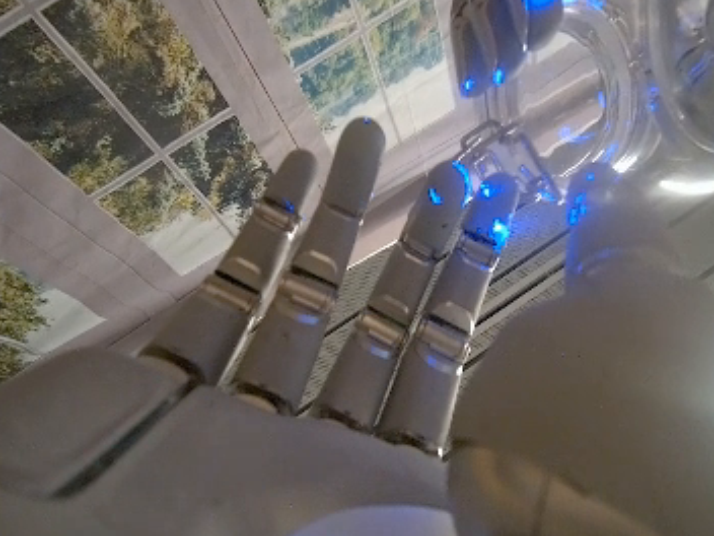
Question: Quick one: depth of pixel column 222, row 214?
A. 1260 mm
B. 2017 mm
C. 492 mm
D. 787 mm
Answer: D

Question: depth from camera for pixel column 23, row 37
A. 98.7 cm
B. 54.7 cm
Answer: B

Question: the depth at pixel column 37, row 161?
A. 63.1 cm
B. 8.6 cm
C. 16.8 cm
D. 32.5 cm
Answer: A

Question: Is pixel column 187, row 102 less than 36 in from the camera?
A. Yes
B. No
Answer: A

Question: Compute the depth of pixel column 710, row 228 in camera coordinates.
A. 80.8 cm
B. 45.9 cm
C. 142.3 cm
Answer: C

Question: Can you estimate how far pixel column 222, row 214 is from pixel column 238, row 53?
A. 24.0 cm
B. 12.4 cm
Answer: A

